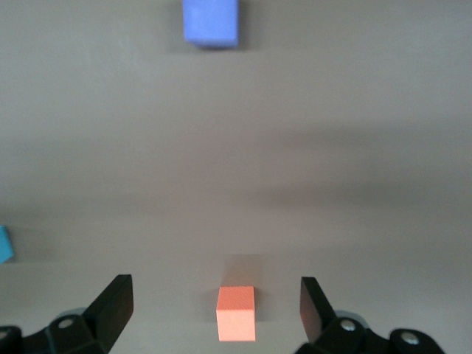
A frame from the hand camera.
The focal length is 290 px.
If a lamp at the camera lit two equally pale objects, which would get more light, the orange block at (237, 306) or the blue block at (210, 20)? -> the blue block
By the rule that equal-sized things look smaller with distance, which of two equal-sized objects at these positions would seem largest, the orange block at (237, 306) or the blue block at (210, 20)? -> the blue block
